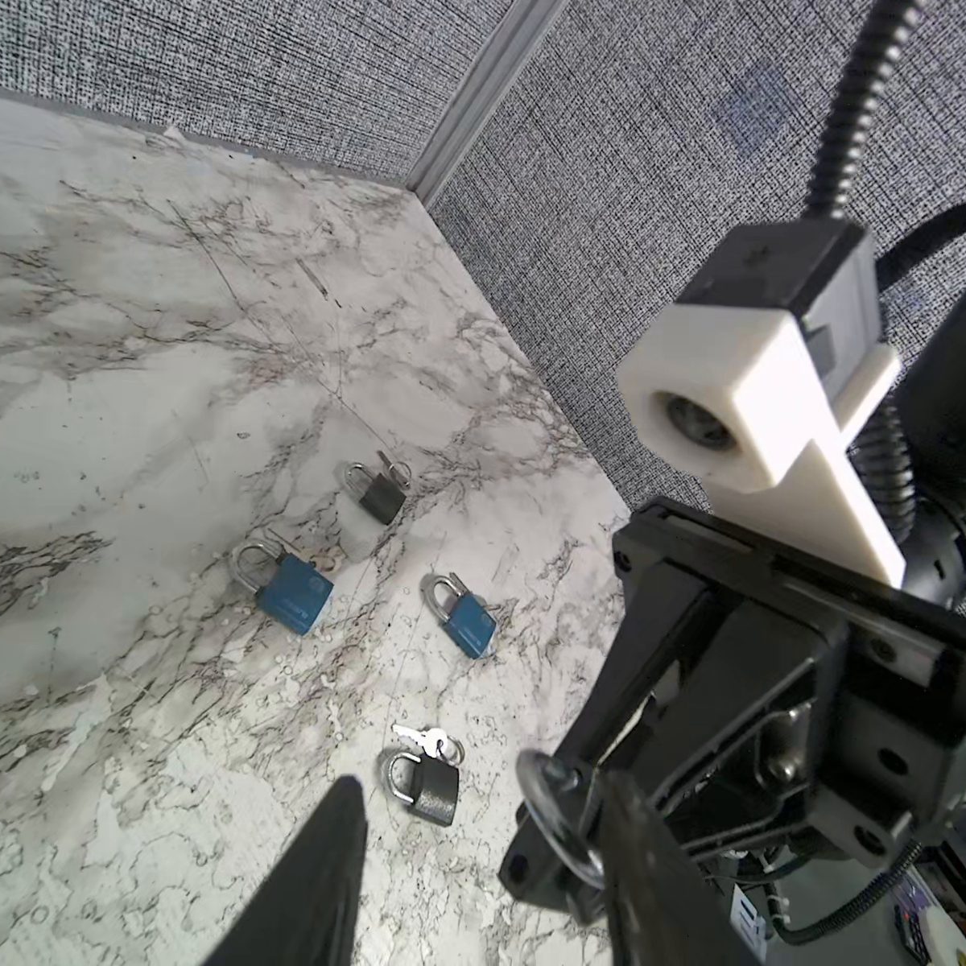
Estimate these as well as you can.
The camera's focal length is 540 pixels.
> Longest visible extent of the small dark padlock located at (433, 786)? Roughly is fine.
2 in
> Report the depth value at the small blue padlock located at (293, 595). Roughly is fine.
13 in
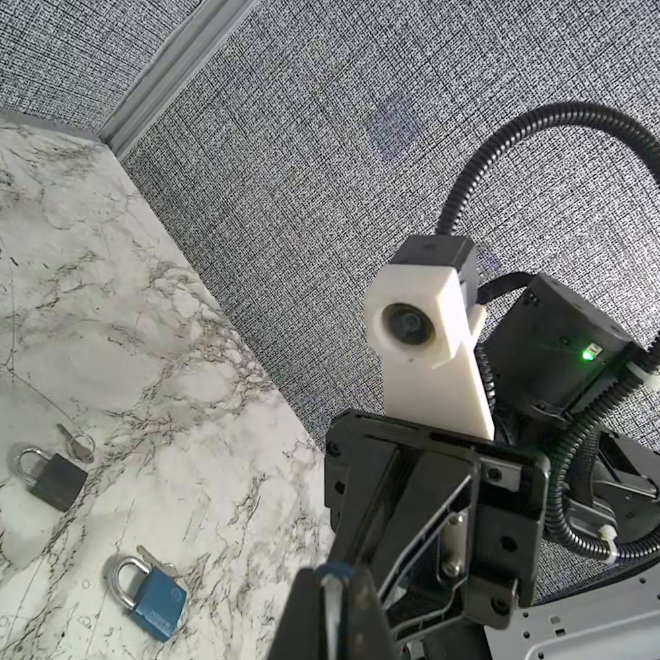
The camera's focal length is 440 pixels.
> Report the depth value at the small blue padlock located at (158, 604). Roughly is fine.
13 in
